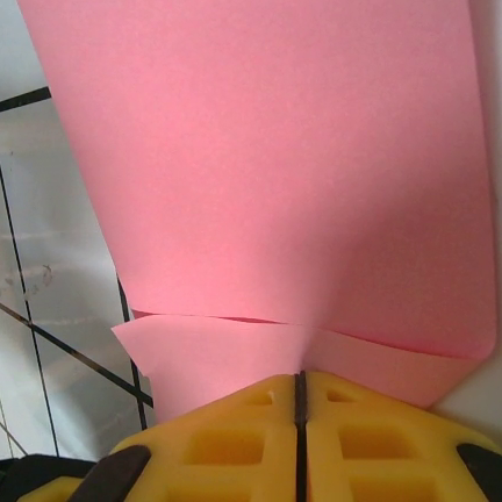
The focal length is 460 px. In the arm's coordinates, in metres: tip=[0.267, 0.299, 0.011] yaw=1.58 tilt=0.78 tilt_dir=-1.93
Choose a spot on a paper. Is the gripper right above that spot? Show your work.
Paper: pixel (267, 104)
Where the gripper would land: (310, 392)
Gap right in the picture ≈ -0.004 m
Gap up in the picture ≈ 0.058 m
Picture right, in the arm's axes = (cos(yaw), sin(yaw)) = (cos(1.58), sin(1.58)) = (-0.009, 1.000)
Picture up, in the arm's axes = (-sin(yaw), cos(yaw)) = (-1.000, -0.009)
Move = gap right * picture right + gap up * picture up = -0.004 * (-0.009, 1.000) + 0.058 * (-1.000, -0.009) = (-0.058, -0.005) m
New position = tip + move = (0.267, 0.299) + (-0.058, -0.005) = (0.209, 0.294) m
Distance to move = sqrt((-0.058)^2 + (-0.005)^2) = 0.058 m
Lined up (within 0.02 m)? 0.058 >= 0.02, so no
